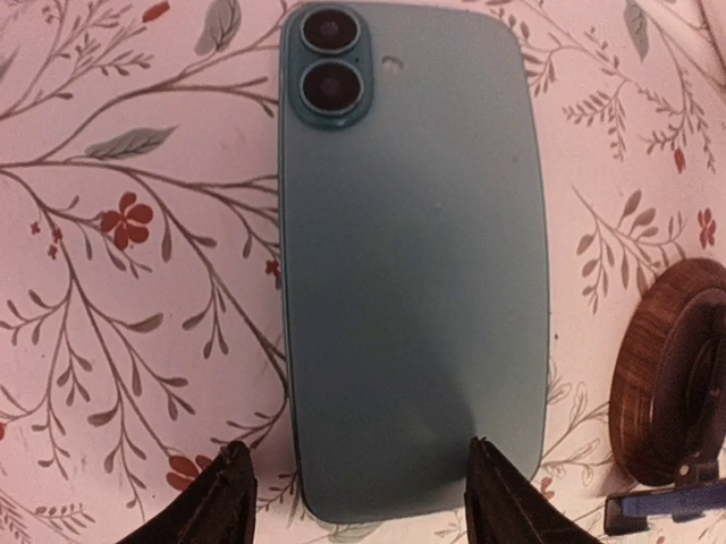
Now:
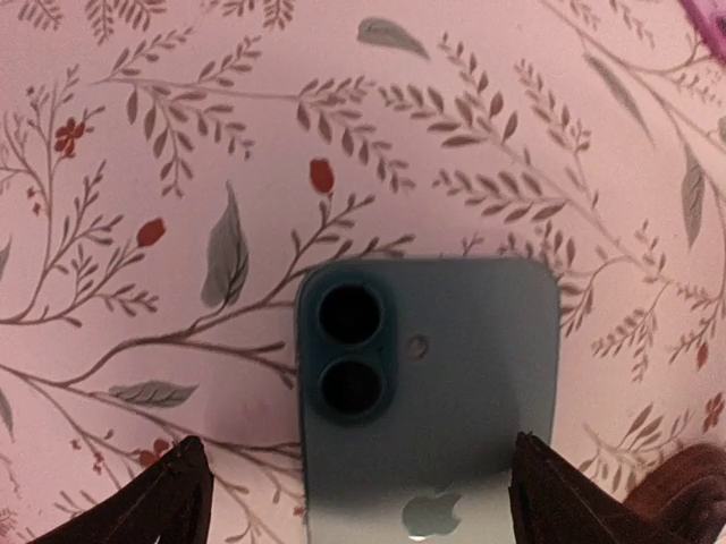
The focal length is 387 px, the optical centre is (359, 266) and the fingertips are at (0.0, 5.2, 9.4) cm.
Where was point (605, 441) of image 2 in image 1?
[601, 216]
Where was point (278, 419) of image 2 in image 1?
[257, 150]
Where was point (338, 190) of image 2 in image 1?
out of view
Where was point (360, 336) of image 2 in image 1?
[339, 43]
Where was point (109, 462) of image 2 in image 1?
[67, 240]
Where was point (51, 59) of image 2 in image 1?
out of view
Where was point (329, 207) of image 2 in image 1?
out of view
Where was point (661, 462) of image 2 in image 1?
[667, 266]
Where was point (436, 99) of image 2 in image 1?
out of view
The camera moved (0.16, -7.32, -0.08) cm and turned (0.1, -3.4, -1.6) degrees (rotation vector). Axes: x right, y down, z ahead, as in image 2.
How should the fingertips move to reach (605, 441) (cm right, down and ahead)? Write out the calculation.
Same point in image 1: (601, 216)
Lens distortion: too large to triangulate
Depth ≈ 10.4 cm
Right of the camera ≈ 8.3 cm
Down from the camera ≈ 5.9 cm
From the fingertips = (right, down, depth) − fingertips = (8.3, 5.9, 10.4) − (0.0, 5.2, 9.4) = (8.3, 0.7, 1.0) cm
Would the fingertips close on that exact spot? no
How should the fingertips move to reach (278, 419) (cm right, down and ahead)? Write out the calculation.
Same point in image 1: (257, 150)
Lens distortion: small
Corrected for the turn = (257, 150) rotated by (-0.1, 3.4, 1.6) degrees = (284, 150)
Disparity in y = 150 − 419 = -269 px
Pixels from centre = 150 − 266 = -116 px
Depth = (focal length × move down − pixels from centre × move ahead) / disparity = (387 × (-7.32) − (-116) × (-0.08)) / (-269) = (-2832.84 − 9.28) / (-269) = -2842.12 / (-269) = 10.6 cm
Right of the camera ≈ -2.4 cm
Down from the camera ≈ 4.5 cm
From the fingertips = (right, down, depth) − fingertips = (-2.4, 4.5, 10.6) − (0.0, 5.2, 9.4) = (-2.4, -0.7, 1.2) cm
Would the fingertips close on that exact spot? maybe
